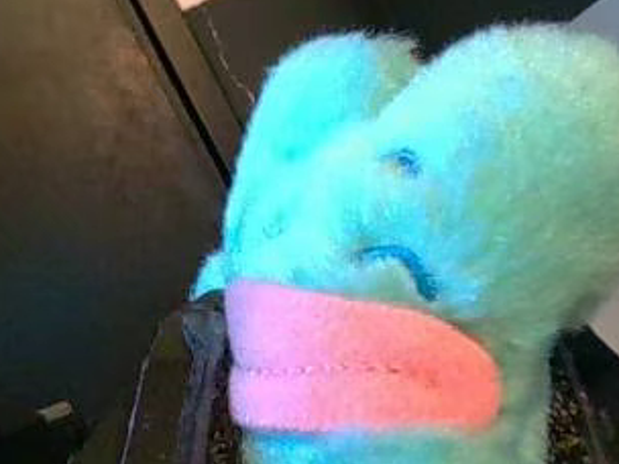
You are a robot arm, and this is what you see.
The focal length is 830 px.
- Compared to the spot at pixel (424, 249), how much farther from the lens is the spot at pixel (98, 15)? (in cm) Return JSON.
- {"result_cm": 62.3}
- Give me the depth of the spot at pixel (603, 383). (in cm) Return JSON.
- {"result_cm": 8.5}
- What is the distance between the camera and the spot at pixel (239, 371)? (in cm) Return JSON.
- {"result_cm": 7.8}
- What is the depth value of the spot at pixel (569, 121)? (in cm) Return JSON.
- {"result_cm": 7.3}
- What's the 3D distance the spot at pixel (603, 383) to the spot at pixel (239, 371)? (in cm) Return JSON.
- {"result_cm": 3.7}
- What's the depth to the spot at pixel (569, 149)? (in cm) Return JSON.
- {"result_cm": 7.3}
